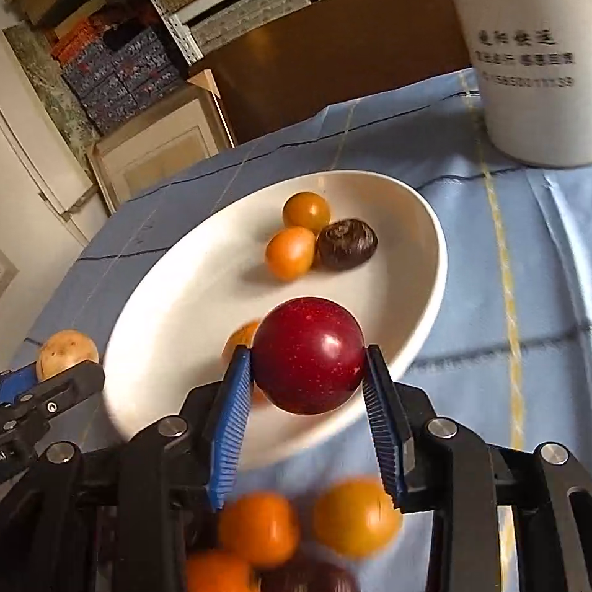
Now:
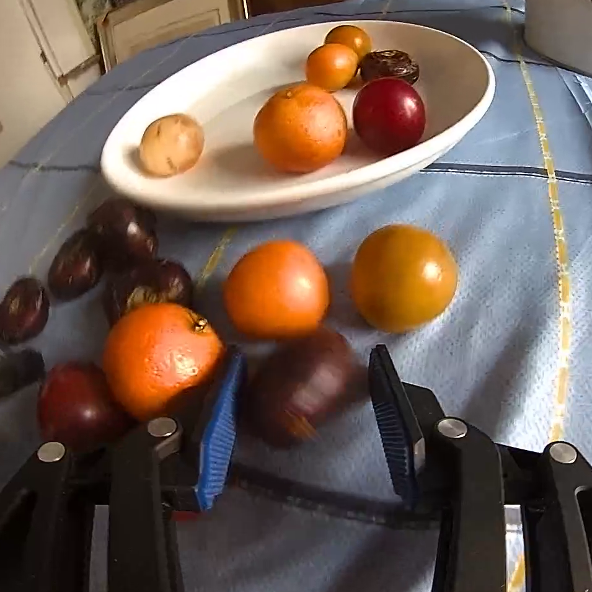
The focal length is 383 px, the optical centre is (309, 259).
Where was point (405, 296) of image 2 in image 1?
[352, 544]
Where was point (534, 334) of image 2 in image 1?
hidden
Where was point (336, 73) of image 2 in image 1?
[294, 264]
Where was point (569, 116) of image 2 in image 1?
[538, 249]
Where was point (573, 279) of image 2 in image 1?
hidden
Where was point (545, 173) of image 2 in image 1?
[509, 349]
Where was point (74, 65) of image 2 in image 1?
[74, 200]
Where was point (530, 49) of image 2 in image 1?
[495, 149]
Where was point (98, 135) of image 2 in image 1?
[102, 319]
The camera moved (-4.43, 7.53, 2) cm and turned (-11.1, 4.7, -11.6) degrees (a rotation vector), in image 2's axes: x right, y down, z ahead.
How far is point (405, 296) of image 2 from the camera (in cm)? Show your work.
Match in image 1: (352, 544)
Lens distortion: too large to triangulate
Depth ≈ 11.8 cm
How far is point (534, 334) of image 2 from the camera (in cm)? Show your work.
Match in image 1: hidden, so can't triangulate
Depth ≈ 12.0 cm
